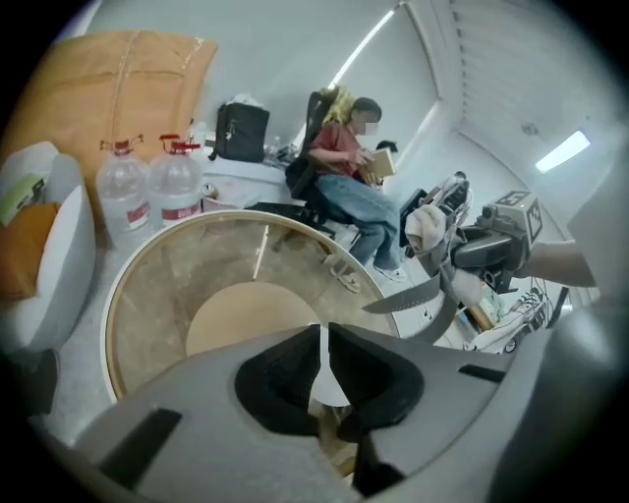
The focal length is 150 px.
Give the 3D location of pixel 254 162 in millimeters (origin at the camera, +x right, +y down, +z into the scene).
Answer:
(-529, -716, 1028)

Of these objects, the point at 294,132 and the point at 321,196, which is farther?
the point at 294,132

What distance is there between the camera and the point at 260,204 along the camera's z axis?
1.277 meters

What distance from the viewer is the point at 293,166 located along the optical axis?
37.91 inches

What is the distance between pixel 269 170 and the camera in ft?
3.773

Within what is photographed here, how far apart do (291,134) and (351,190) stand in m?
0.944

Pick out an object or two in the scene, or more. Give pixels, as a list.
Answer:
- round table [162,296]
- white plate [331,386]

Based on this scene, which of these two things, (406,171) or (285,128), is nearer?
(285,128)

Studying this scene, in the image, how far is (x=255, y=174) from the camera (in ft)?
3.527

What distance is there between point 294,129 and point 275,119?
221mm

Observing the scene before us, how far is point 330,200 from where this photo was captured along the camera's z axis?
2.951ft

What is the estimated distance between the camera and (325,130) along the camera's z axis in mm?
896

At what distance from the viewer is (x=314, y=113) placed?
84.6 centimetres

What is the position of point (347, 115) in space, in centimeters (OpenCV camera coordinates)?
(21.4, -107.8, 91.9)

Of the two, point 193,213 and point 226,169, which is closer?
point 193,213

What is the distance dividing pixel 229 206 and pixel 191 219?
0.534 meters

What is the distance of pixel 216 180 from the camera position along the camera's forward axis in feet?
2.590

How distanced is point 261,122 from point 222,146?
384mm
